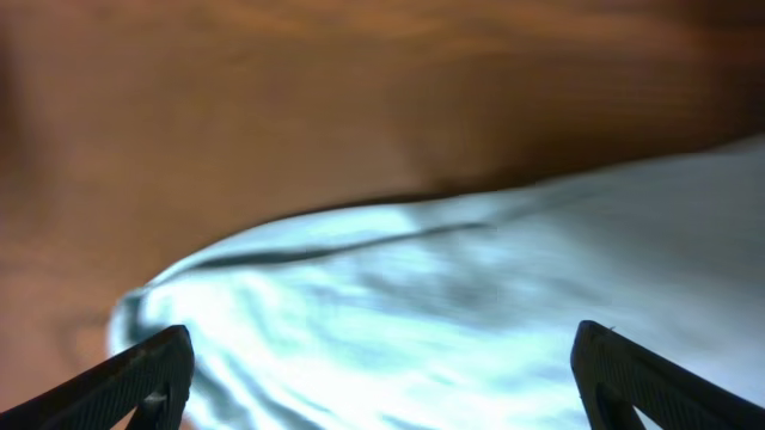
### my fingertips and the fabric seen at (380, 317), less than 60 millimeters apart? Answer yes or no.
no

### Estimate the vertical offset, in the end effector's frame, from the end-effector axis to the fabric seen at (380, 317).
down by 58 millimeters

